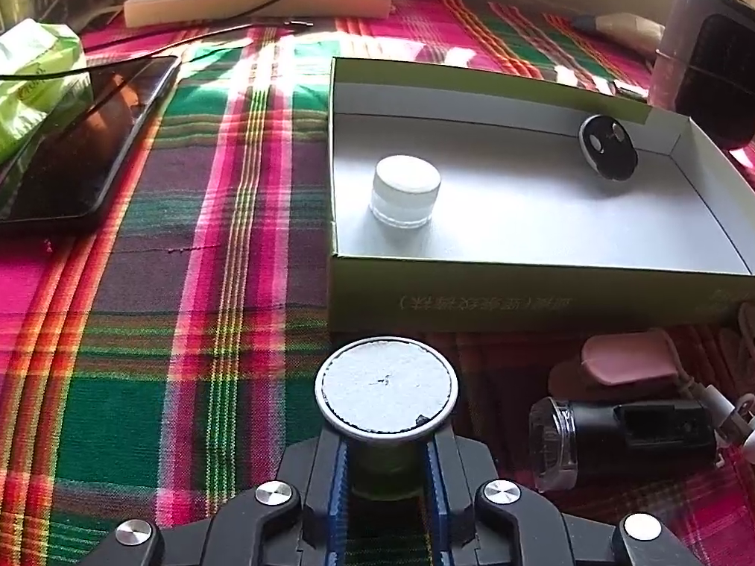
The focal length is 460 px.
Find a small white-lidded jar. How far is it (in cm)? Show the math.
Position in the image: (404, 189)
Endpoints: (373, 185), (436, 199)
Span in the image = √((436 - 373)² + (199 - 185)²) = 65 px
Actual span ≈ 2.5 cm
Depth = focal length × actual span / span in the image = 460 × 2.5 / 65 = 17.7 cm
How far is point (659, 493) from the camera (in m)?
0.125
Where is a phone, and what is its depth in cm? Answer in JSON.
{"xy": [83, 150], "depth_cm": 19.1}
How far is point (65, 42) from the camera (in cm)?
21.6
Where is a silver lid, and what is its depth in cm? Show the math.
Position in the image: (387, 386)
Endpoints: (314, 395), (458, 389)
Span in the image = √((458 - 314)² + (395 - 389)²) = 144 px
Actual span ≈ 3.4 cm
Depth = focal length × actual span / span in the image = 460 × 3.4 / 144 = 10.9 cm
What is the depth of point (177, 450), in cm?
12.0
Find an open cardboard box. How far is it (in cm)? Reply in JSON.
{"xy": [534, 295], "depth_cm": 14.2}
